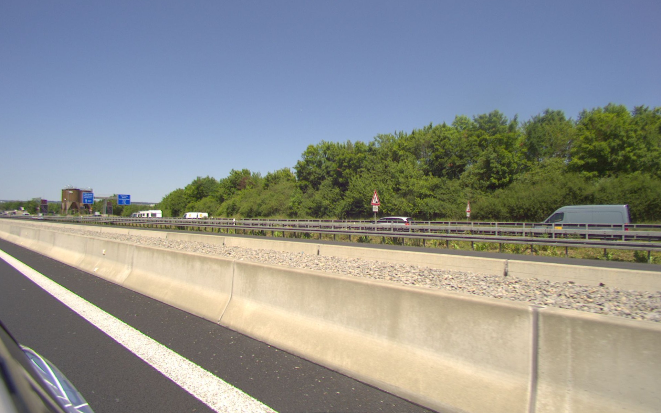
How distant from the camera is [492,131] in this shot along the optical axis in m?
43.8

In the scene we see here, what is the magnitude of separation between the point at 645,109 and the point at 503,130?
14.1m

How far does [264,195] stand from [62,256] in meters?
60.9

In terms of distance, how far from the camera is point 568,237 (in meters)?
15.0

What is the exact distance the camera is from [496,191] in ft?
124

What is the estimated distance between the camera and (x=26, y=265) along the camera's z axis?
378 inches

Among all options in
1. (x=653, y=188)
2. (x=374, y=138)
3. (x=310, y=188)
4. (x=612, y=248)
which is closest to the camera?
(x=612, y=248)

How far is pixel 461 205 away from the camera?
39.2 m

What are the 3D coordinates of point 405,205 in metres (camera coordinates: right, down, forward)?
(9.93, 0.08, 42.75)

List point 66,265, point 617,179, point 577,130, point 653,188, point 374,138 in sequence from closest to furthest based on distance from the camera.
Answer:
point 66,265
point 653,188
point 617,179
point 577,130
point 374,138

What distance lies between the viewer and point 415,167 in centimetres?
4641

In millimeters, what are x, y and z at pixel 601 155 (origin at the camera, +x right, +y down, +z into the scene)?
(25605, -4494, 31834)

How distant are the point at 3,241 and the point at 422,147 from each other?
42.4 metres

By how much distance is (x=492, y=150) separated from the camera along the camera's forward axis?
39.2 meters

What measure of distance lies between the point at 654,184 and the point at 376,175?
92.6 ft

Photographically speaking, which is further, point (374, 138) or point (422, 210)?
point (374, 138)

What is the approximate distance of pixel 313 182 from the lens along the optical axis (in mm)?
64456

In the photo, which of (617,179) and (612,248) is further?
(617,179)

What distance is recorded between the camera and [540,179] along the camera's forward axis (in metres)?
35.0

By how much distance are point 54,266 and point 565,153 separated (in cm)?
4420

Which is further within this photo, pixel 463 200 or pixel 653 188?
pixel 463 200

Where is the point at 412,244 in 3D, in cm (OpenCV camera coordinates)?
(507, 223, 2000)

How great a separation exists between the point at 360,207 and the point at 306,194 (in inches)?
631
